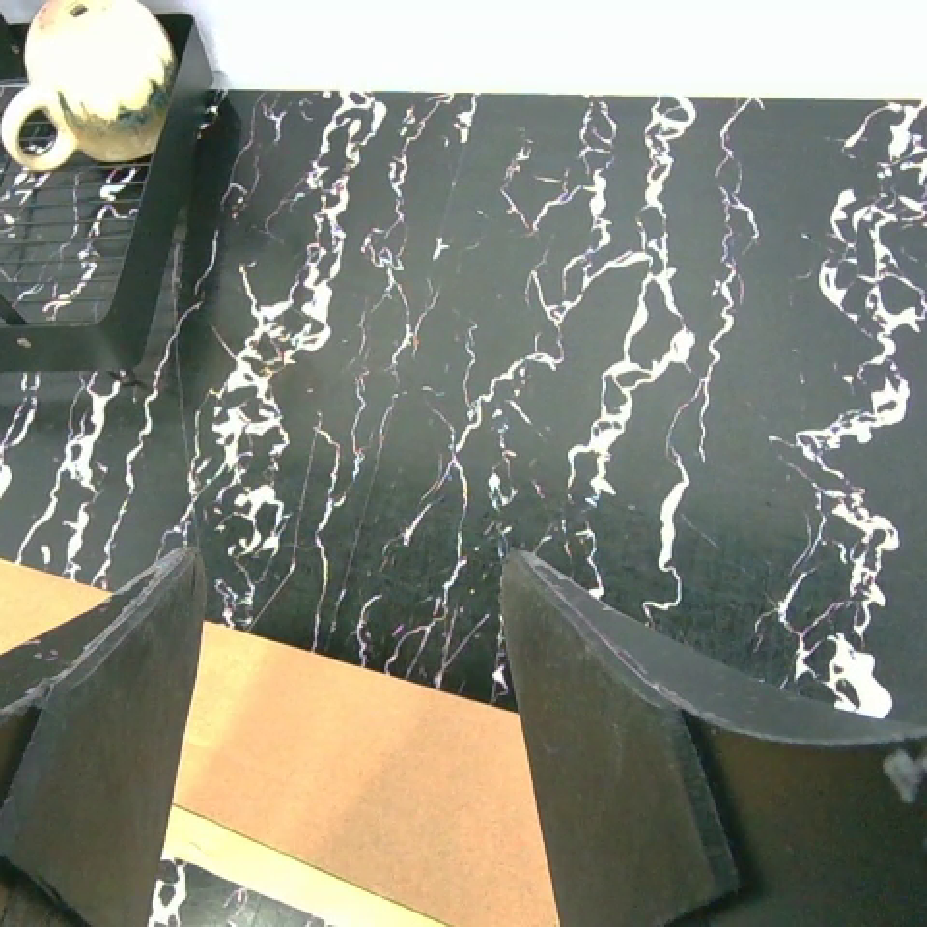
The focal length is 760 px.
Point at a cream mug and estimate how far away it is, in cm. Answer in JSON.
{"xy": [101, 76], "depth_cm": 49.4}
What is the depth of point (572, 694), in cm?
10.2
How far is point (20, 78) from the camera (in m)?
0.61
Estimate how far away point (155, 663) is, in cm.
11.3
